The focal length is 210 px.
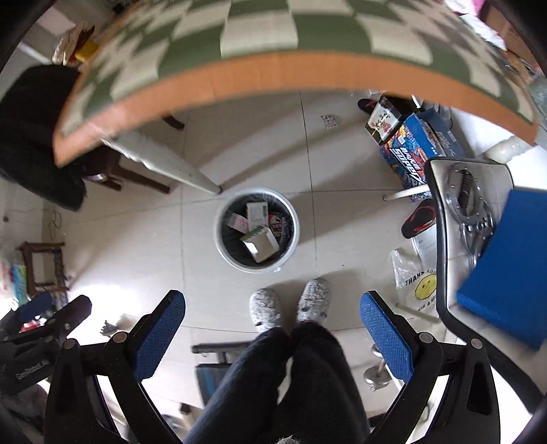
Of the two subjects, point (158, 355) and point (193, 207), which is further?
point (193, 207)

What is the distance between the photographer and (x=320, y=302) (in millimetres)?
740

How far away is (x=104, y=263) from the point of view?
97.0 cm

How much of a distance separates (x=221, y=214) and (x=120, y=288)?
870 mm

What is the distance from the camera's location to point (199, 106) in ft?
3.06

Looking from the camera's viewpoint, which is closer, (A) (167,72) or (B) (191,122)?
(A) (167,72)

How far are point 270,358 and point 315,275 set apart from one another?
1.312ft

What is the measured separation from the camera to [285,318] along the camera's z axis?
829mm

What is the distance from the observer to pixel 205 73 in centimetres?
15.5

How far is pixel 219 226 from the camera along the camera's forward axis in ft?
2.03

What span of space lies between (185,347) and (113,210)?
864 millimetres

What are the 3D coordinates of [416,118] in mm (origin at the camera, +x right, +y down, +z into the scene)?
(453, -359, 475)

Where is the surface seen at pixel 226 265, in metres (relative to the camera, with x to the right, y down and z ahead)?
(-0.195, 0.140, 0.872)

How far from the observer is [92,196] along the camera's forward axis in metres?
1.01

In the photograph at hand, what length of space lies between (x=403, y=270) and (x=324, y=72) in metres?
0.81

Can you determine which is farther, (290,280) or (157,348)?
(290,280)

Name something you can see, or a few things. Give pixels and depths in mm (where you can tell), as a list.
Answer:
- smiley plastic bag (417, 283): 675 mm
- green checked cloth (260, 34)
- chair (455, 239)

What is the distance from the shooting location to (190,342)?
2.885 feet
